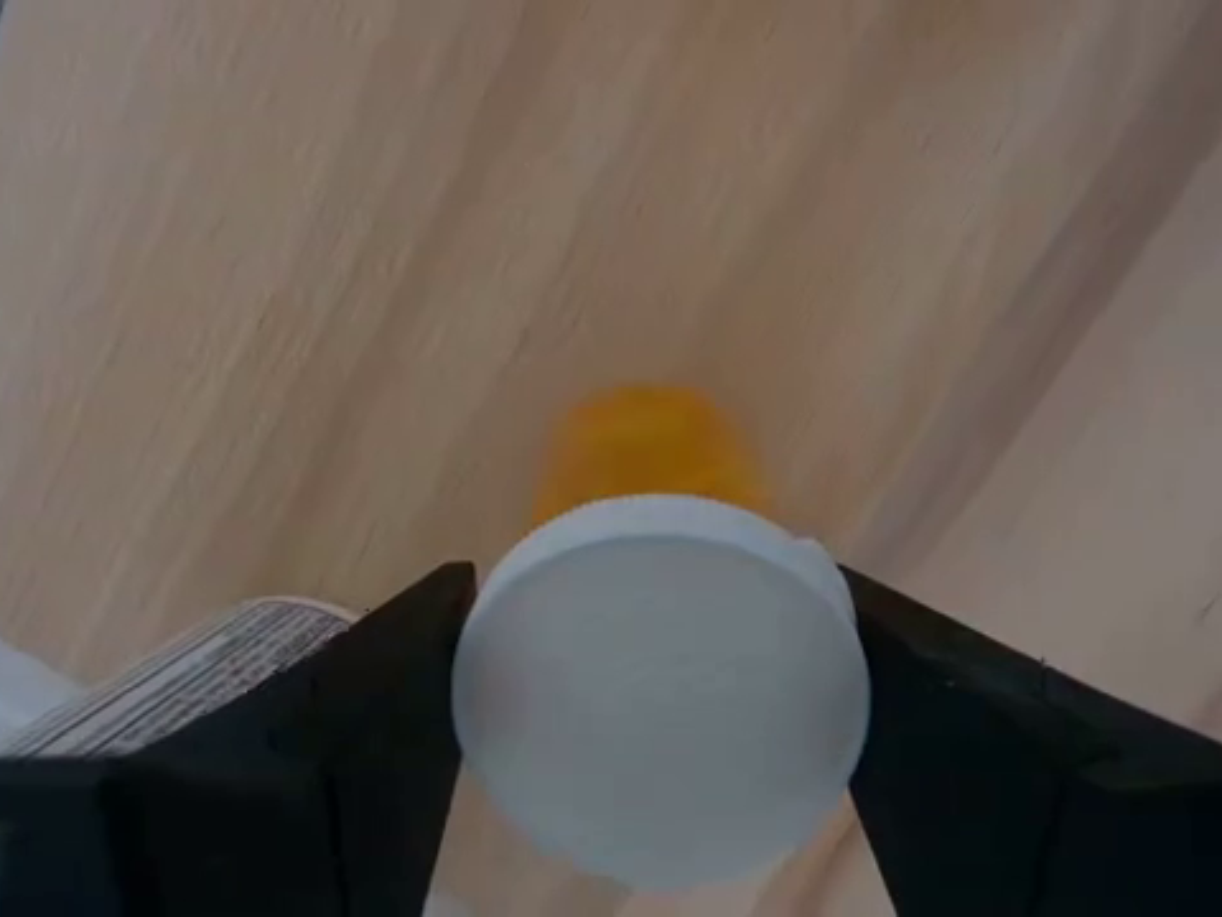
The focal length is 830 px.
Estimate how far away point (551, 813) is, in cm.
8.8
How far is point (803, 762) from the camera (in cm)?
8.5
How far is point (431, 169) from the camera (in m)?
0.148
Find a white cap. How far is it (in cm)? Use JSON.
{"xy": [660, 666], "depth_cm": 8.4}
